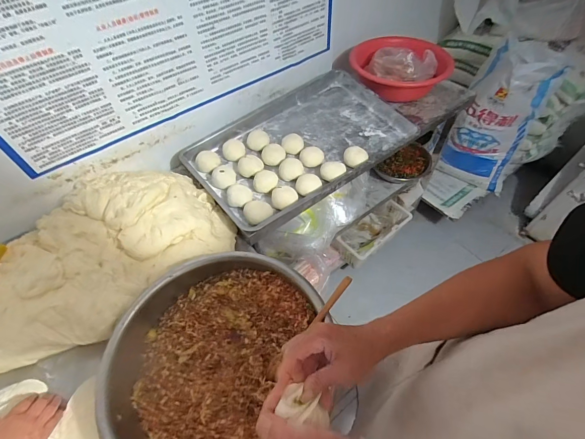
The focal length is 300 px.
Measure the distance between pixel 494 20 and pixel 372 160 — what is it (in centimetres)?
121.4

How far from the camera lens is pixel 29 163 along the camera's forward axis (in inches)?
29.14

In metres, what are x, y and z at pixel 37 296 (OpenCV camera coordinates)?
(-0.503, 0.152, 0.601)

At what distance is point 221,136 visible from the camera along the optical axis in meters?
0.97

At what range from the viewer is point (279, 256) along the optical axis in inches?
42.93

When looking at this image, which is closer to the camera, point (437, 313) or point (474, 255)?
point (437, 313)

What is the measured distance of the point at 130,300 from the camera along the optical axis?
2.028 ft

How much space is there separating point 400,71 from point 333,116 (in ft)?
0.86

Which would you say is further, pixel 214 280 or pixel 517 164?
pixel 517 164

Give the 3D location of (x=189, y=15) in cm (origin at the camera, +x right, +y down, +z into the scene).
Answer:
(-25.8, -51.1, 76.3)

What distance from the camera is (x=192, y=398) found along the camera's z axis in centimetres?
52.3

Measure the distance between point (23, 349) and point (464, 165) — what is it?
73.31 inches

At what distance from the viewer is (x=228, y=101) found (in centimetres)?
99.8

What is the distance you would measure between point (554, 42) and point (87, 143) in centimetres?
194.9

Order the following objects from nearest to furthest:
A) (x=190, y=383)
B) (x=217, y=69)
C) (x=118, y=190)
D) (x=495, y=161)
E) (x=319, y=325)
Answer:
(x=319, y=325) → (x=190, y=383) → (x=118, y=190) → (x=217, y=69) → (x=495, y=161)

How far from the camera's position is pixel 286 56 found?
1024 millimetres

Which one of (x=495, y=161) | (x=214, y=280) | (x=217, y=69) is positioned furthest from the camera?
(x=495, y=161)

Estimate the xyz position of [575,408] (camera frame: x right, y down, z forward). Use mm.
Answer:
(158, 105, 170)

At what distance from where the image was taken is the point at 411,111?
108.4 cm

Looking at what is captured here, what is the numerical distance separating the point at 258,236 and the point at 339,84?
0.67 m

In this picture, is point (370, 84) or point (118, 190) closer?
point (118, 190)

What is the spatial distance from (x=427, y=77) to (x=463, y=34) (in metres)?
0.78

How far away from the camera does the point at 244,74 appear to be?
0.97 metres
